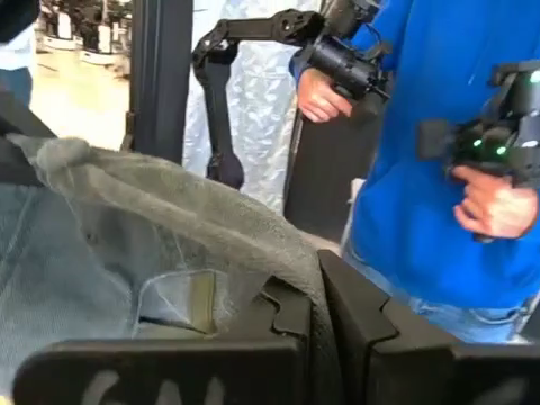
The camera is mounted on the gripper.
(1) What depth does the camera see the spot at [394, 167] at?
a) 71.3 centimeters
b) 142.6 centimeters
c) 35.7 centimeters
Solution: a
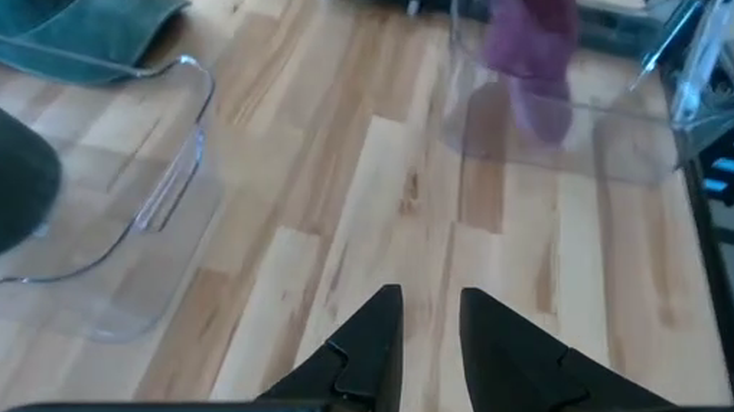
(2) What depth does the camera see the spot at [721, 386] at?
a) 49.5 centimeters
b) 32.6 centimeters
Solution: b
